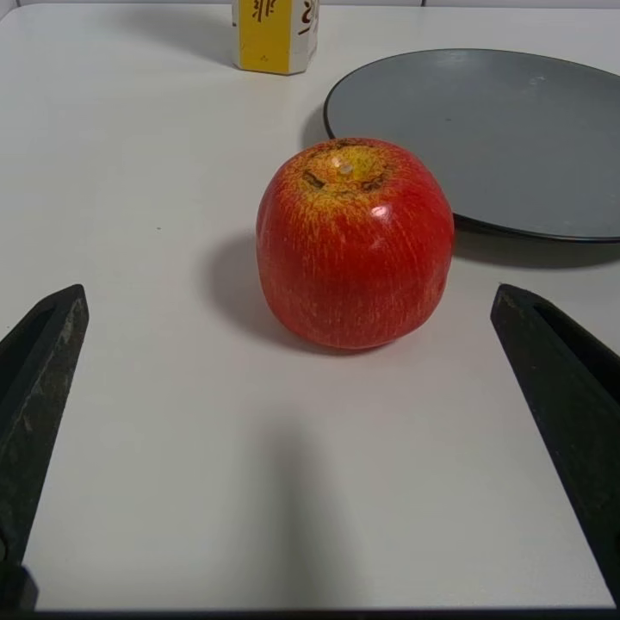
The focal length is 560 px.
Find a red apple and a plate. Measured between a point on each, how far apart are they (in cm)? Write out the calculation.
Red apple: pixel (353, 220), depth ≈ 18.7 cm
Plate: pixel (567, 156), depth ≈ 32.6 cm
Offset in the image plane ≈ 16.7 cm
Depth offset = 32.6 - 18.7 = 13.9 cm
Straight-line distance = √(offset in the image plane² + depth offset²) = √(16.7² + 13.9²) = 21.7 cm
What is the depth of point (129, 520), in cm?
18.1
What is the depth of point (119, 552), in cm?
17.4
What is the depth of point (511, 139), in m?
0.340
